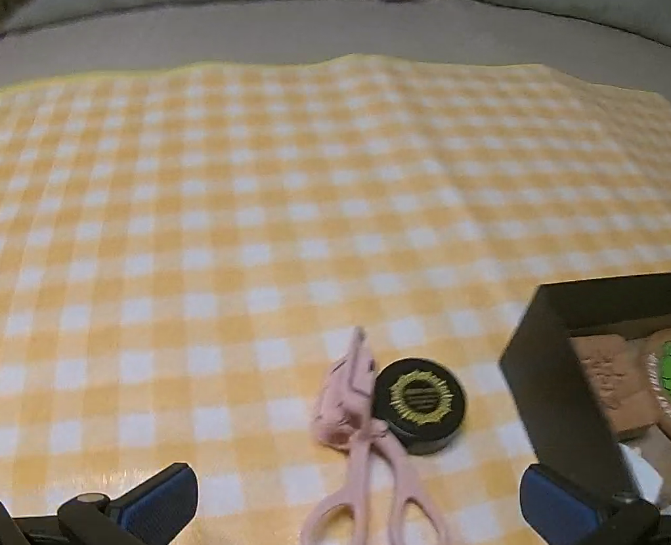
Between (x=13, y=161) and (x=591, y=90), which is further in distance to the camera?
(x=591, y=90)

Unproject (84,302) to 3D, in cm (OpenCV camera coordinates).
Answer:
(-15.4, 1.3, 27.4)

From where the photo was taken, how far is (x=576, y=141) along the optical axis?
46.5 centimetres

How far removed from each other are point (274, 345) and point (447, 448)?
11.0cm

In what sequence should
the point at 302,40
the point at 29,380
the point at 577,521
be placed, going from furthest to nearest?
1. the point at 302,40
2. the point at 29,380
3. the point at 577,521

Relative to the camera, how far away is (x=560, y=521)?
10.1cm

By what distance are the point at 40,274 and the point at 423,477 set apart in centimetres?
26.6

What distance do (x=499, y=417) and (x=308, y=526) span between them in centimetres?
11.9

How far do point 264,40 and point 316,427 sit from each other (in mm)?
525

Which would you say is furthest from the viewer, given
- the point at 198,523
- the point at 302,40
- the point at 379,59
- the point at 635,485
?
the point at 302,40

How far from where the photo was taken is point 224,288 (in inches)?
11.66

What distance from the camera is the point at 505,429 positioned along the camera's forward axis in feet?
0.80

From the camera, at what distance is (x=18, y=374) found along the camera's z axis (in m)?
0.23

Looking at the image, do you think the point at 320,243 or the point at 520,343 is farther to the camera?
the point at 320,243

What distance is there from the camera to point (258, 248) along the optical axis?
0.32 metres

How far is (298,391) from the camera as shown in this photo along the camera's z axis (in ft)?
0.82

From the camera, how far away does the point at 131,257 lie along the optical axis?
1.002ft

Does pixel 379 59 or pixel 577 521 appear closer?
pixel 577 521

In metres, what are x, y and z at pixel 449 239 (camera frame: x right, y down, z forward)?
(0.080, -0.025, 0.343)

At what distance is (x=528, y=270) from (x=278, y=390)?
0.635 ft

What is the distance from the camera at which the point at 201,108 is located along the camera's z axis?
0.45 metres

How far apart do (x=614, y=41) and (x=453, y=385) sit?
0.92 m

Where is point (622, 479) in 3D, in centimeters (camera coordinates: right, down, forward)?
(12.0, 8.2, 16.6)
